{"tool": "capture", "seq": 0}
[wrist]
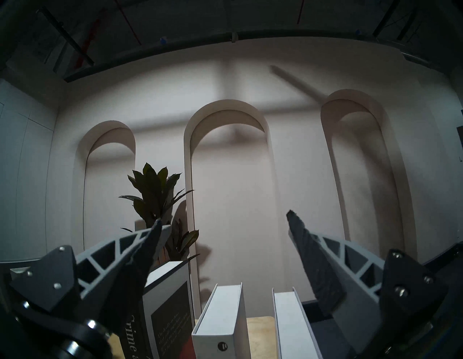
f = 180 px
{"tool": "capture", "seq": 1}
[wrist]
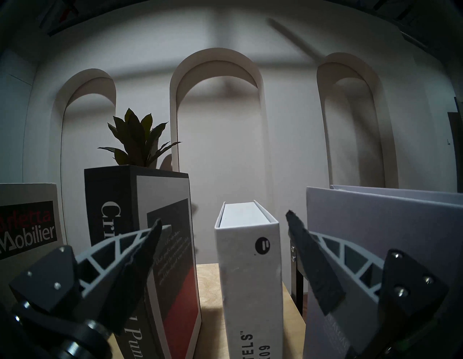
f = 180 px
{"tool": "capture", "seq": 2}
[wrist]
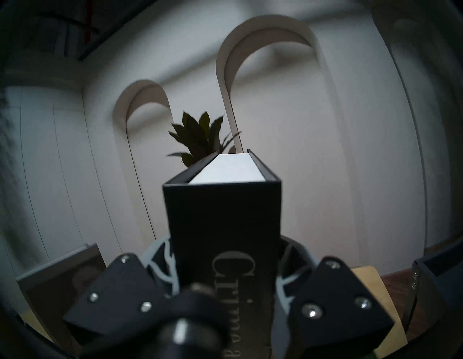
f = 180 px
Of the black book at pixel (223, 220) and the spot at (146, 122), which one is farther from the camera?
spot at (146, 122)

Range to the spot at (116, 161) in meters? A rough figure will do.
1.8

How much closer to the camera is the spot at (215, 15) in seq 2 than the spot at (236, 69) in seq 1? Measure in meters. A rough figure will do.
0.4

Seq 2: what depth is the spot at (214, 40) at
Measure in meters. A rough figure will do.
1.3

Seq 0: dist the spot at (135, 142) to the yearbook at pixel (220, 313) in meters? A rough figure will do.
1.8

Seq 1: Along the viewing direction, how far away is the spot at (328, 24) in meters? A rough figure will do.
1.5

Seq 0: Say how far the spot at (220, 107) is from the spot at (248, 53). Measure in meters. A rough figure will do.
0.7

